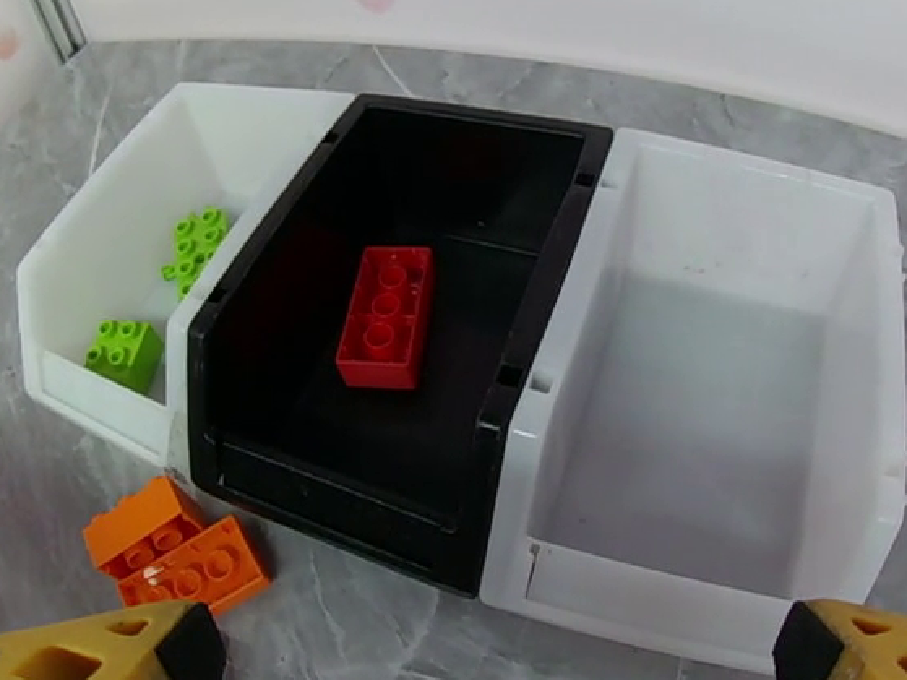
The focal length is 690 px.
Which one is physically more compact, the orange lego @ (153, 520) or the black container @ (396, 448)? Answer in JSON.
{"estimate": "orange lego"}

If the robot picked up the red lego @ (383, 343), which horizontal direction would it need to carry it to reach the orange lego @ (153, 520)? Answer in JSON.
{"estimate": "left"}

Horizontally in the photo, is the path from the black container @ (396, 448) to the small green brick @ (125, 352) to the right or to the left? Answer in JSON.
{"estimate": "left"}

